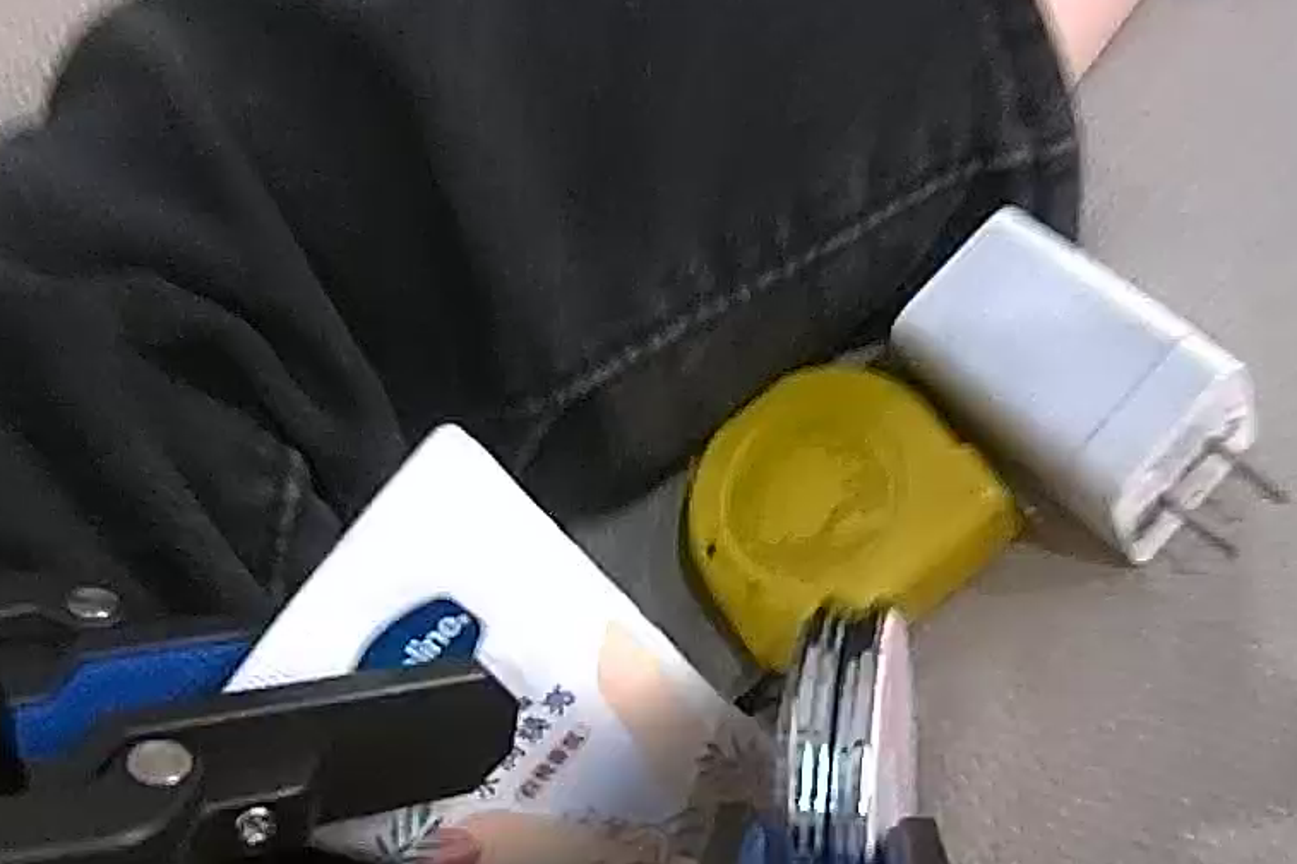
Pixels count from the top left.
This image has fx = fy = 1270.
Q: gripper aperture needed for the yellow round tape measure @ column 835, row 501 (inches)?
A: 2.4 inches
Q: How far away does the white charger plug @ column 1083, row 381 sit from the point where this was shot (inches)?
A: 9.4 inches
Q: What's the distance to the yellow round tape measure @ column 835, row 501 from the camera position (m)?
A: 0.253 metres
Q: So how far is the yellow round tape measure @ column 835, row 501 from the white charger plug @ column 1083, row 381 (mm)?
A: 55 millimetres
